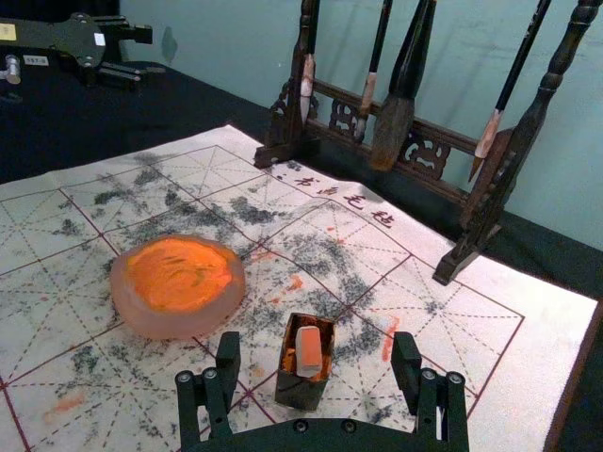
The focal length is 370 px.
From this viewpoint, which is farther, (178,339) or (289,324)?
(178,339)

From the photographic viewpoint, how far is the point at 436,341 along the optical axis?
0.260 meters

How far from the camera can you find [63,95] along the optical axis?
0.579 metres

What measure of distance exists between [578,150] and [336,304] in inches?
11.47

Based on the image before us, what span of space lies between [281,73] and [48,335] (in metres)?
0.489

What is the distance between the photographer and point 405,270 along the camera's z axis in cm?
32.1

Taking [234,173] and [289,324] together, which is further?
[234,173]

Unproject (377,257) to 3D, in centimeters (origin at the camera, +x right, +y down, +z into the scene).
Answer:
(6.9, 2.8, 32.8)

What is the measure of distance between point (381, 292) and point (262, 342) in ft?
0.342

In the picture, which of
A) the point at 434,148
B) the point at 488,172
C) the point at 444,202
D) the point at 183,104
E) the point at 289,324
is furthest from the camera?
the point at 183,104

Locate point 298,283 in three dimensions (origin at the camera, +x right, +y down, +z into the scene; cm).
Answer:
(-0.1, 4.5, 29.1)

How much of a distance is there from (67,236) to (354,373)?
263mm

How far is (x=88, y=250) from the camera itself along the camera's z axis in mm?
307

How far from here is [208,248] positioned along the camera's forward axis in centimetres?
29.8

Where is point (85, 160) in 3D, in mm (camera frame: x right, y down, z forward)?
(-247, -76, 425)

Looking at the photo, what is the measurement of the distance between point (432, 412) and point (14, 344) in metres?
0.248

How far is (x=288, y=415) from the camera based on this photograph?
0.212 metres

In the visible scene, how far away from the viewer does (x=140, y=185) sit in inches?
15.52

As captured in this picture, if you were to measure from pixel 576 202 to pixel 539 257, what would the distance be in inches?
3.13

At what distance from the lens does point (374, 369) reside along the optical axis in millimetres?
239

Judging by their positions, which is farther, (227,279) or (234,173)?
(234,173)

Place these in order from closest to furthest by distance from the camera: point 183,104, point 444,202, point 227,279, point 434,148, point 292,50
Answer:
point 227,279 < point 434,148 < point 444,202 < point 292,50 < point 183,104

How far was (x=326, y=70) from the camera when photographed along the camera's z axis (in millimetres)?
530
